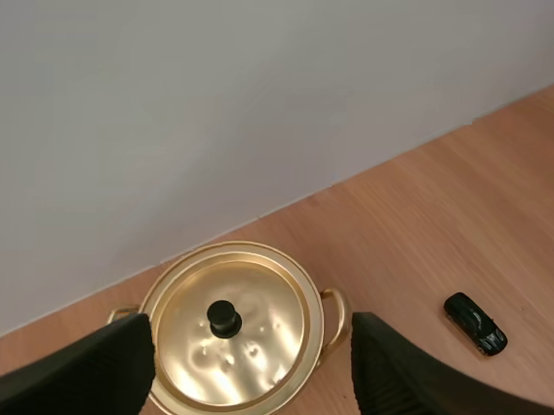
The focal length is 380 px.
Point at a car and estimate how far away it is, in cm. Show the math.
Pixel: (477, 324)
Opposite edges: (465, 333), (486, 314)
Size in pixels = √((486 - 465)² + (333 - 314)²) = 28 px
Real size ≈ 2.9 cm
Depth = focal length × real size / size in pixels = 380 × 2.9 / 28 = 39.4 cm
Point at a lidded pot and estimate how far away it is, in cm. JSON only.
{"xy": [266, 399], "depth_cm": 30.2}
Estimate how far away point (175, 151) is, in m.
0.353
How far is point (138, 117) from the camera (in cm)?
30.9
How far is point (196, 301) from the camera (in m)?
0.354
